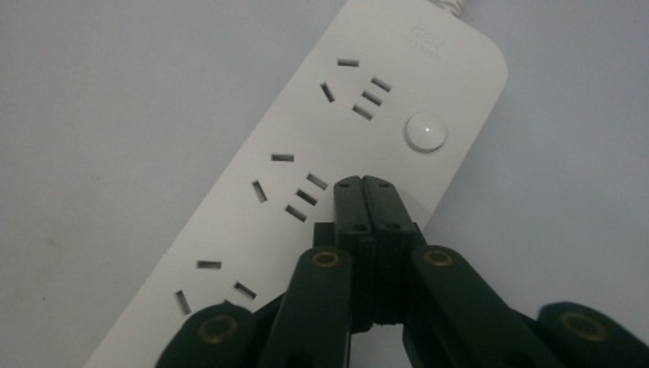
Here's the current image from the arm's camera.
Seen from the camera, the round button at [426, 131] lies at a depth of 12 centimeters.
